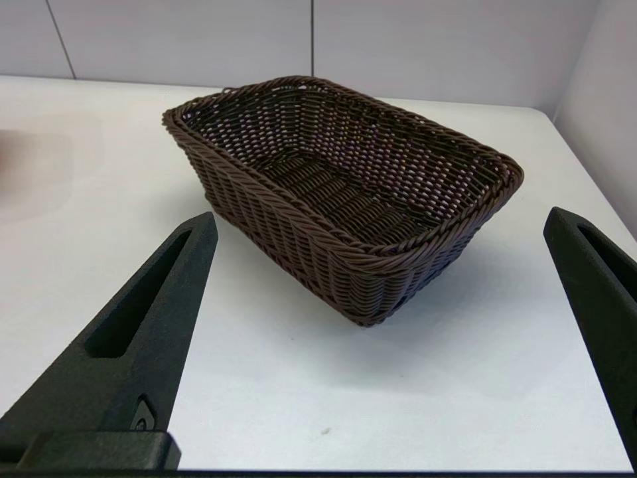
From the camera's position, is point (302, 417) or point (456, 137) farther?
point (456, 137)

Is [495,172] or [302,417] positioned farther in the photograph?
[495,172]

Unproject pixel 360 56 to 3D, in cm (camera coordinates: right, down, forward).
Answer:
(7.1, -30.6, 71.9)

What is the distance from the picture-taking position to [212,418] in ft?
0.956

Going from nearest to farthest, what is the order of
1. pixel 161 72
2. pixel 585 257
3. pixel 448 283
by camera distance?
pixel 585 257 < pixel 448 283 < pixel 161 72

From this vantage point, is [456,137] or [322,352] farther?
[456,137]

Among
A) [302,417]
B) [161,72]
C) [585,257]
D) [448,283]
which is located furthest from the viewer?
[161,72]

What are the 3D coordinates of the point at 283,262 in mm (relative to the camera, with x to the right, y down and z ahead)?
(-33, 22, 404)

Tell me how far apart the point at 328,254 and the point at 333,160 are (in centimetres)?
27.8

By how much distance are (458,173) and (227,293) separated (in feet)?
0.867

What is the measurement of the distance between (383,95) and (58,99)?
553mm

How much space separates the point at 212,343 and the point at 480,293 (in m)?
0.255

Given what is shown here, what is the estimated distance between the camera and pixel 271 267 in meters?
0.415

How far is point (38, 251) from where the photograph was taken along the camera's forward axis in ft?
1.335

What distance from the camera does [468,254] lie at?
456 mm

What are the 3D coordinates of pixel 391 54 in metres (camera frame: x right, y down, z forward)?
(0.122, -0.307, 0.715)

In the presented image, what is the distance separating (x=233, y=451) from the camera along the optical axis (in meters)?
0.275

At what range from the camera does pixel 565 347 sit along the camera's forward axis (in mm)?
370

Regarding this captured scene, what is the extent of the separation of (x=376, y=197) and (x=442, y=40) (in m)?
0.354

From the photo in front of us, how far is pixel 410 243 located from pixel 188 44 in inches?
23.51

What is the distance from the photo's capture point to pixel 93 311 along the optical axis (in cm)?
35.7

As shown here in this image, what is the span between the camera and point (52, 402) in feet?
0.215

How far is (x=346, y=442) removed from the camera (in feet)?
0.943
